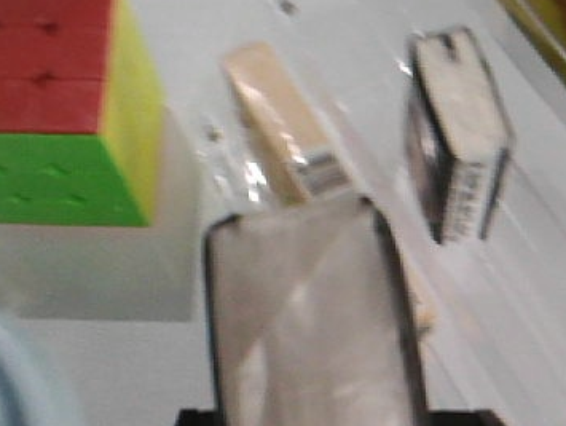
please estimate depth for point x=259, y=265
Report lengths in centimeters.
Point x=259, y=265 sits about 9.8 cm away.
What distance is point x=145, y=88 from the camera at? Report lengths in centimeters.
Close to 42.6 cm.
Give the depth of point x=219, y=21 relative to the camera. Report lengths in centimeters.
It's 49.3 cm away.
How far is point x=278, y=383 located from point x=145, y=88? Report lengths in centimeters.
Looks like 35.3 cm.
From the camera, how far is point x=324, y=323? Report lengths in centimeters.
The depth is 9.3 cm.
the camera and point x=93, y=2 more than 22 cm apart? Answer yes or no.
Yes
